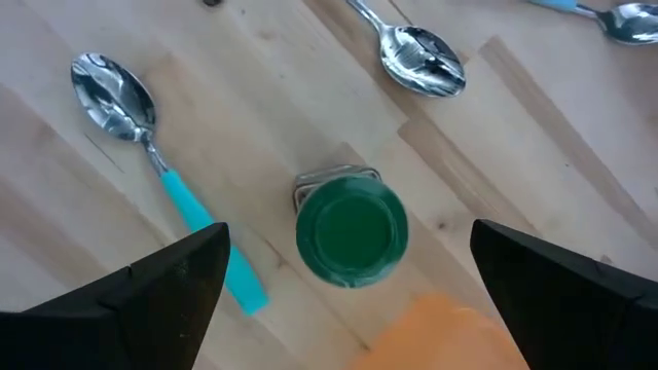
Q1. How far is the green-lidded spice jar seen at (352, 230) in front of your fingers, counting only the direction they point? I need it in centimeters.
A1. about 2.0cm

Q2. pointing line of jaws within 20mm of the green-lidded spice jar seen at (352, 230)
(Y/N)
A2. Y

